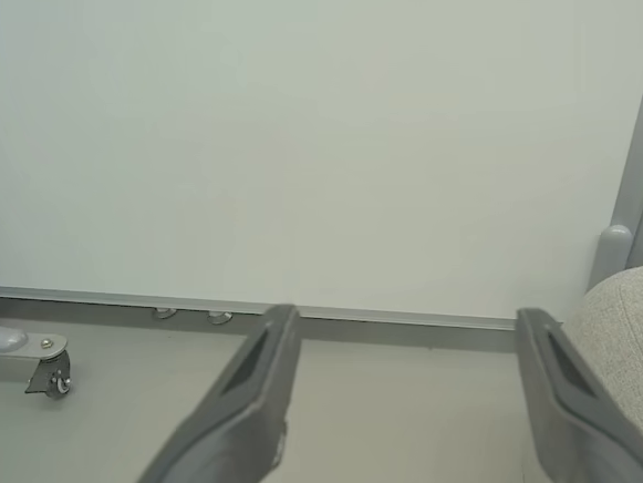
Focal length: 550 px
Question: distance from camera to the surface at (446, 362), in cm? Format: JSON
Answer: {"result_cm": 82.2}

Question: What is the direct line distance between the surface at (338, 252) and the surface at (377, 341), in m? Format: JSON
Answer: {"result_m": 0.191}

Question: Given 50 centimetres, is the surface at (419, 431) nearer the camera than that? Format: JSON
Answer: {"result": false}

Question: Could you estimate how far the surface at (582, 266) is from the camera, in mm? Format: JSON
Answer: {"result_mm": 709}

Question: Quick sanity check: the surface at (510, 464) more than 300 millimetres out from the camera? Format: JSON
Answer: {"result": true}

